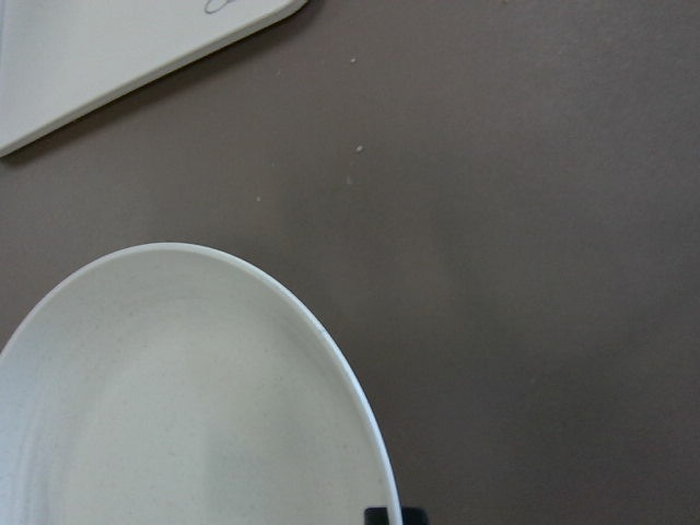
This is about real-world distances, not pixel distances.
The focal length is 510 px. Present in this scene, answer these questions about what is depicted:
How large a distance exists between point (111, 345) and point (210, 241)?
7.7 cm

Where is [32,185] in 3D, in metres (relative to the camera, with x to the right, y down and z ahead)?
(-0.225, -0.053, 0.356)

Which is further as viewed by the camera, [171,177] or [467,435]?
[171,177]

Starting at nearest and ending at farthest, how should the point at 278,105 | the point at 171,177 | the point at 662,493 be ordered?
the point at 662,493, the point at 278,105, the point at 171,177

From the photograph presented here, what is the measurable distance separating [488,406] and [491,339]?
0.026 m

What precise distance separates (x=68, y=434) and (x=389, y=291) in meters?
0.161

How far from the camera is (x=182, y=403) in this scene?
219mm

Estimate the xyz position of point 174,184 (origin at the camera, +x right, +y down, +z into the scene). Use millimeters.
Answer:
(-105, -45, 299)

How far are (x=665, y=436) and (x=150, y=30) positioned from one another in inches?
14.34

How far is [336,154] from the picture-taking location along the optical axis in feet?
0.844

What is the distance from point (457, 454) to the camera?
20.0 centimetres

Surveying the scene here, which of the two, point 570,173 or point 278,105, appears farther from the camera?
point 278,105

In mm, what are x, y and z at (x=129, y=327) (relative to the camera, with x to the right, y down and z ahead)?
(-98, 30, 224)

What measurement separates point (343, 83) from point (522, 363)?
165 millimetres

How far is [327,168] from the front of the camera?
0.257 meters

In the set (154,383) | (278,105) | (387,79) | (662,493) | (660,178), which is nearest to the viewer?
(662,493)

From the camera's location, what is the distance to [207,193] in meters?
0.287

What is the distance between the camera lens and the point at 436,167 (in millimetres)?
233

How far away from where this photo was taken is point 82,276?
0.216 metres

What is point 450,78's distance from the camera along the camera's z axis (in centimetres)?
24.1

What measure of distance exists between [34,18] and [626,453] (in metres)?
0.494

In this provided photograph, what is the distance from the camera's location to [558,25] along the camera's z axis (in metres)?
0.225

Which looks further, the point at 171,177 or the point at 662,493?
the point at 171,177
